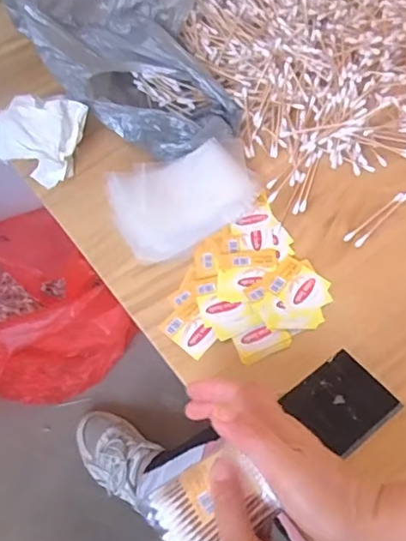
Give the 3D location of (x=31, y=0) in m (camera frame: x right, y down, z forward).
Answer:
(-0.159, -0.251, 0.516)

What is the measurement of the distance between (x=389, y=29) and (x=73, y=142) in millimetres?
346

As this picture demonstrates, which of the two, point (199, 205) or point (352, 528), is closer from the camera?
point (352, 528)

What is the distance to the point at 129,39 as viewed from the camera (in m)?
0.519

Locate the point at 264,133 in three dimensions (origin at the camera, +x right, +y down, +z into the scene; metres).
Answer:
(0.060, -0.132, 0.523)

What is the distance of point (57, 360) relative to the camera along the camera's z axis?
0.948 metres

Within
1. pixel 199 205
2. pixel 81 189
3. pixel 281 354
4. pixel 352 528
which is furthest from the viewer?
pixel 81 189

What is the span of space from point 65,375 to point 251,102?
621 millimetres

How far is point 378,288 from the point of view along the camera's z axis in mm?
433

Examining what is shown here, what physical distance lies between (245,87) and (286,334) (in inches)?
10.23

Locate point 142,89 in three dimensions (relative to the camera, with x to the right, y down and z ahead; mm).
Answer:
(-63, -189, 574)

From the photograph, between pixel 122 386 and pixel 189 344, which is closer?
pixel 189 344

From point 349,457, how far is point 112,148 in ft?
1.187

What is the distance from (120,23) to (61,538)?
75.5cm

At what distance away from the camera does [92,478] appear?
89.1cm

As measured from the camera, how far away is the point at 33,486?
2.938 feet

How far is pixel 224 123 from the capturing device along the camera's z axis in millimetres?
516

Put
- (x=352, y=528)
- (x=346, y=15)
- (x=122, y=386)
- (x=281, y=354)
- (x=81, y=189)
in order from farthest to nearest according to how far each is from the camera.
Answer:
(x=122, y=386) > (x=346, y=15) > (x=81, y=189) > (x=281, y=354) > (x=352, y=528)

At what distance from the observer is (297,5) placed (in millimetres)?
570

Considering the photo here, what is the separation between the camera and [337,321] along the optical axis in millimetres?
422

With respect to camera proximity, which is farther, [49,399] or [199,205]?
[49,399]

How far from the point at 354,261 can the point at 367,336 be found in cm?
6.8

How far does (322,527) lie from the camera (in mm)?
275
